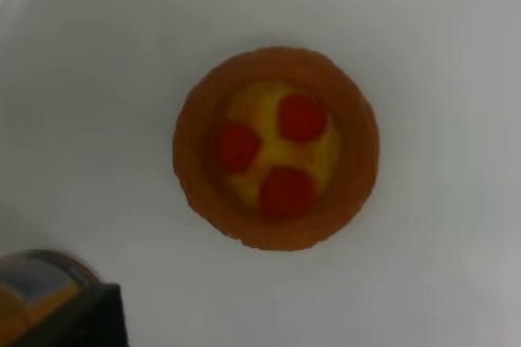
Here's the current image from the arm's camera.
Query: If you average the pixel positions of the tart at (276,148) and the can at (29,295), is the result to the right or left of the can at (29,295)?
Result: right
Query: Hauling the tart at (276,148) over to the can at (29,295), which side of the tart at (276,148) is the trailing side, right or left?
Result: right
